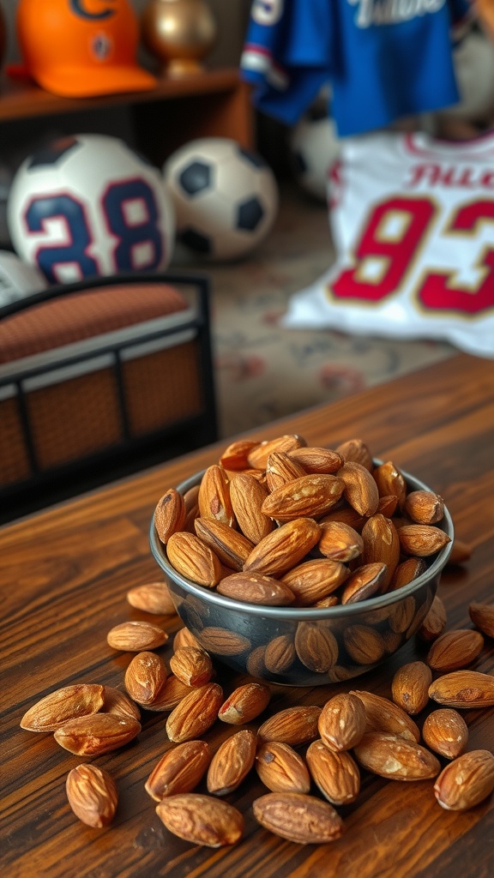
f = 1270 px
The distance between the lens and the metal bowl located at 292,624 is 0.465 m.
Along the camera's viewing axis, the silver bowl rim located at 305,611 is 0.461 m out.
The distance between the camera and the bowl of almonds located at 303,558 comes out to 0.482 m.
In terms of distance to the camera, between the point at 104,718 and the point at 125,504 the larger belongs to the point at 125,504.
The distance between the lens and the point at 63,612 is 0.561 m.
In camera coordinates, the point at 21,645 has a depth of 0.541 m.
